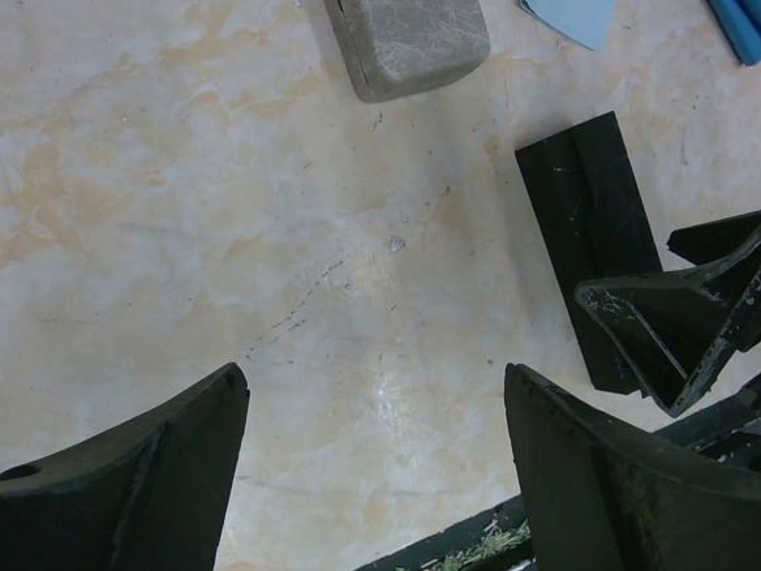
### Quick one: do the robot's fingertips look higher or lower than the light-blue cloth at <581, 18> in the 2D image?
lower

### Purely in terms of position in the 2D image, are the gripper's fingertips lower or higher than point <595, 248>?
lower

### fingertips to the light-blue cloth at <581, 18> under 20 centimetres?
nope

